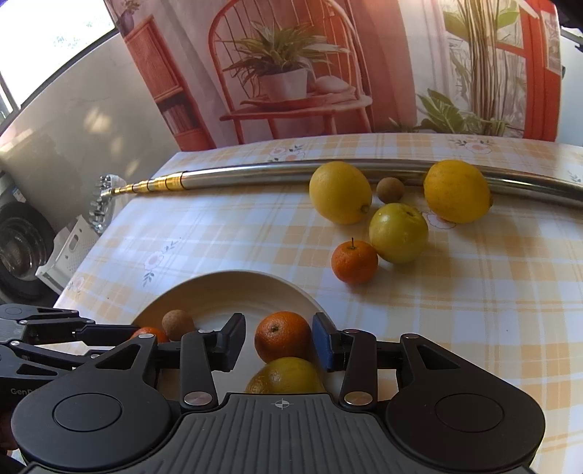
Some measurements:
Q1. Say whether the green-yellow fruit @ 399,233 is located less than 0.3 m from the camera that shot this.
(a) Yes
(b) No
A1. a

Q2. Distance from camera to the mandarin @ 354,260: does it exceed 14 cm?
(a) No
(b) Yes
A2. b

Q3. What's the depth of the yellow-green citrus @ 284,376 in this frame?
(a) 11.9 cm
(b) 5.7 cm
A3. a

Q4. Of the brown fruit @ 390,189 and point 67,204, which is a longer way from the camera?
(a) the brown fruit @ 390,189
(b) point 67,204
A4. b

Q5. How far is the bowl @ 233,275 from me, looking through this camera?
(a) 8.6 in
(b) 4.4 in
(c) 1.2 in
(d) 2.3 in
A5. a

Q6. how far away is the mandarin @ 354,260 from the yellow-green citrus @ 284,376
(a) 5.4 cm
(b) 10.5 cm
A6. b

